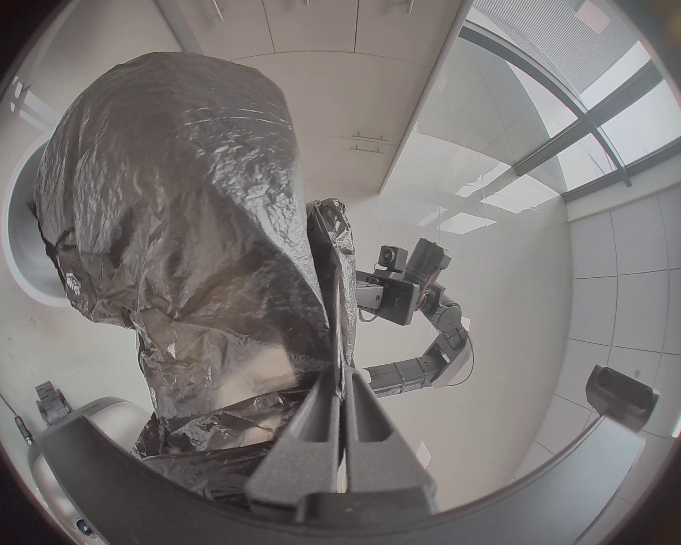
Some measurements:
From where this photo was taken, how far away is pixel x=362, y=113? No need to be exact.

About 22 inches.

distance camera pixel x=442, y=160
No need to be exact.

Approximately 45 inches.

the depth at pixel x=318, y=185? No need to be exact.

Roughly 44 inches from the viewpoint.

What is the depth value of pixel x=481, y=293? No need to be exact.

I'd say 42 inches.

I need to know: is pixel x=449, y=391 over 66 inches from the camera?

No.

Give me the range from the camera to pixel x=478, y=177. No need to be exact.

Somewhere near 45 inches.

